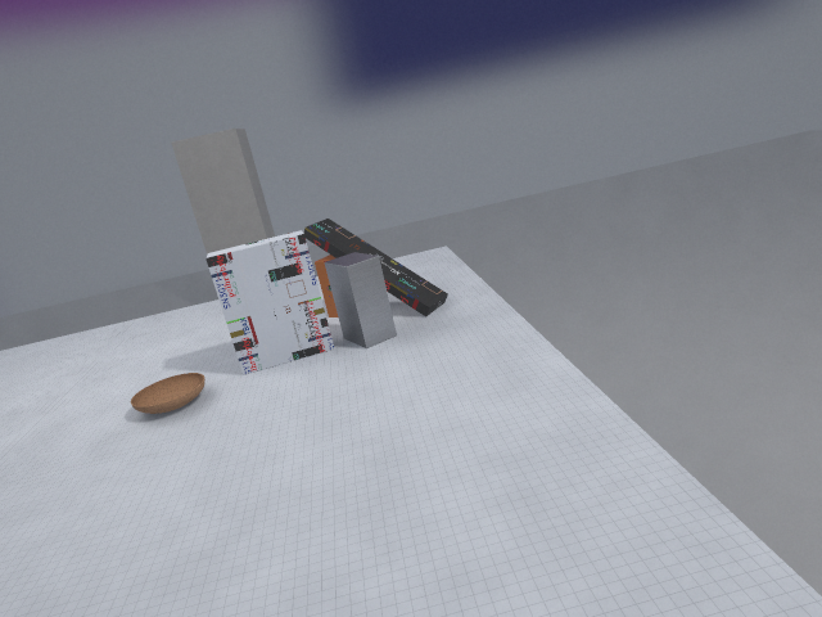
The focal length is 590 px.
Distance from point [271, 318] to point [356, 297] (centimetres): 12 centimetres
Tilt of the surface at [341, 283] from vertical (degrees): 0 deg
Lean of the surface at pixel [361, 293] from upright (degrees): 0 deg
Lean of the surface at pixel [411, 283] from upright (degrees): 56 deg
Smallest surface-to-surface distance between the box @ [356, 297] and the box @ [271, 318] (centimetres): 2 centimetres
